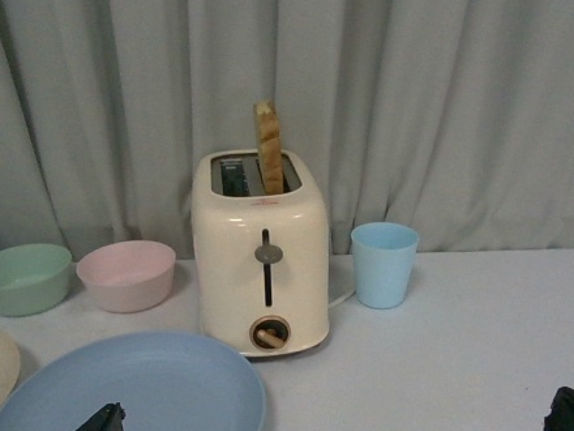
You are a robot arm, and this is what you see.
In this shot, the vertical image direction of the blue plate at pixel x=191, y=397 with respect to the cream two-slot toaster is down.
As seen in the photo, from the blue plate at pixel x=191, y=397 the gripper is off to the right.
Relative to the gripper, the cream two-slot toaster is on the left.
